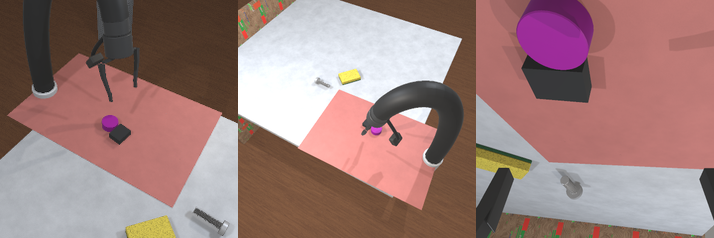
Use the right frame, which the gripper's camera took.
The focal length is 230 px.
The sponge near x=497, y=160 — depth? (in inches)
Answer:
17.6
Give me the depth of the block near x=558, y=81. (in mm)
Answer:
214
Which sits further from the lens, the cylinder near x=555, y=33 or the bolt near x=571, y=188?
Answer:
bolt
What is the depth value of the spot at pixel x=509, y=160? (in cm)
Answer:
45.7
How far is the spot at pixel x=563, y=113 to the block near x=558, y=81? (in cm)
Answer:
9.1
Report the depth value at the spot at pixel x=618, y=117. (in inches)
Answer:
11.4
